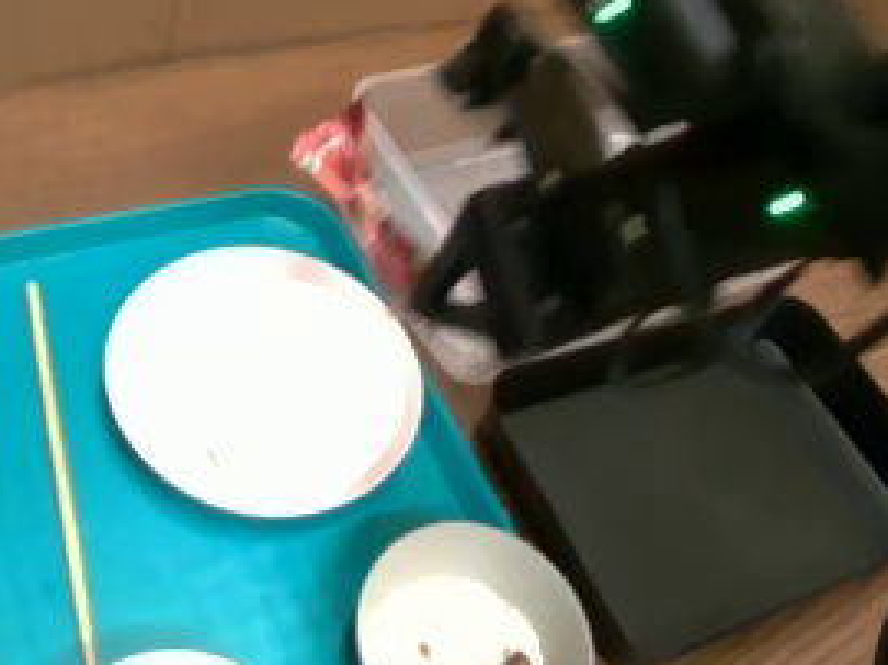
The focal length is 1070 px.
| the white plate at <258, 360> width | 18.5 centimetres |
| depth reading for the white plate at <258, 360> | 64.6 centimetres |
